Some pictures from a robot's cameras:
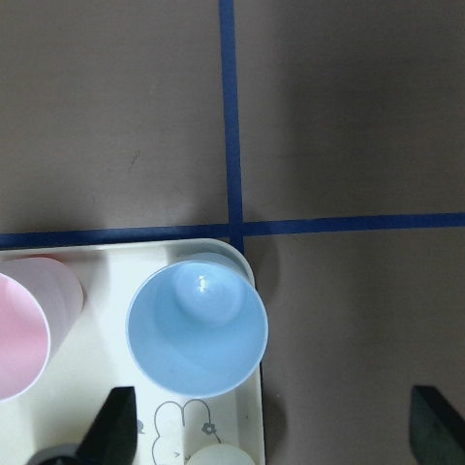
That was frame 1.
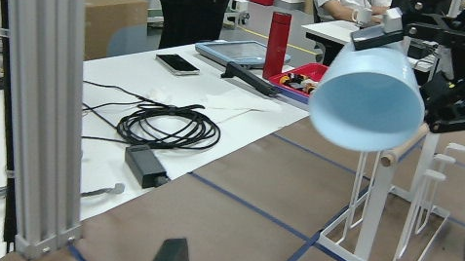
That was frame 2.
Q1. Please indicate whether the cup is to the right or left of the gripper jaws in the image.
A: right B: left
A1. A

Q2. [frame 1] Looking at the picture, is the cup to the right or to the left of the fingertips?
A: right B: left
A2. B

